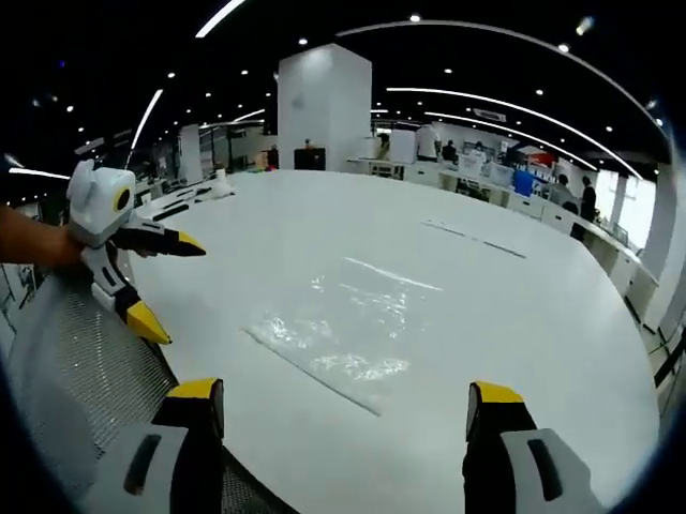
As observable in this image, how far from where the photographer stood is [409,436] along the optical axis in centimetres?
14.2

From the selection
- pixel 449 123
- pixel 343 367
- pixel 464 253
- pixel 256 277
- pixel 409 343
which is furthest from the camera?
pixel 449 123

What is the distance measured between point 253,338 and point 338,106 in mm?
2808

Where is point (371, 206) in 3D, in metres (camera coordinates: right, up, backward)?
(0.083, 0.202, -0.652)

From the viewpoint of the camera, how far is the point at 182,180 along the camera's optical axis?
3924mm

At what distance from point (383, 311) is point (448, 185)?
254.2 cm

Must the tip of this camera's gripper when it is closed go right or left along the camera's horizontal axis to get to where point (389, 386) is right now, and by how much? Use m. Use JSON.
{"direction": "right", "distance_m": 0.031}

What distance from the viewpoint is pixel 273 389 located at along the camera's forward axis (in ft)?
0.583

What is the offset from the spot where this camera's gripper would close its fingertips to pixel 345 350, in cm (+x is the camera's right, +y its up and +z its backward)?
(-0.9, -2.2, -9.2)

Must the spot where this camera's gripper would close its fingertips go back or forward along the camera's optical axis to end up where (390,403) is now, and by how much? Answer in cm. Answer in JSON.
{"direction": "forward", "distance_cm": 4.3}

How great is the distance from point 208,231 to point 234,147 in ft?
17.020

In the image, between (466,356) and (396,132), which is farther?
(396,132)

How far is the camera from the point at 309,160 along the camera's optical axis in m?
2.329

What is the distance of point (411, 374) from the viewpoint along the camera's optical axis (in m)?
0.196

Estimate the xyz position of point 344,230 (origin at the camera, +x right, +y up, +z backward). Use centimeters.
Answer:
(0.3, 9.3, -48.2)

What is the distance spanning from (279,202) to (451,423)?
696 mm

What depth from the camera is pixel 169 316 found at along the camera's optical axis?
0.237 meters

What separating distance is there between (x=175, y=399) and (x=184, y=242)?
24.1 centimetres

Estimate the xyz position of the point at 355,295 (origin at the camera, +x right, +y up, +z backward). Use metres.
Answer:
(0.016, -0.028, -0.297)

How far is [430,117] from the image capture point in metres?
4.356

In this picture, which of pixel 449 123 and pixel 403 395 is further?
pixel 449 123

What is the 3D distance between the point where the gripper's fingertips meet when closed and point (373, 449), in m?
0.081

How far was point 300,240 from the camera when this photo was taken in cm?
43.5

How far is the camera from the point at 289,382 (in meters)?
0.185

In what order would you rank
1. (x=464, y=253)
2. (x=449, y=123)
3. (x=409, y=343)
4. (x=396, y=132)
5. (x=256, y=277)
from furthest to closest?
(x=449, y=123)
(x=396, y=132)
(x=464, y=253)
(x=256, y=277)
(x=409, y=343)

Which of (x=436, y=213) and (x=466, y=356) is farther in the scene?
(x=436, y=213)

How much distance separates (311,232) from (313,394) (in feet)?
1.151
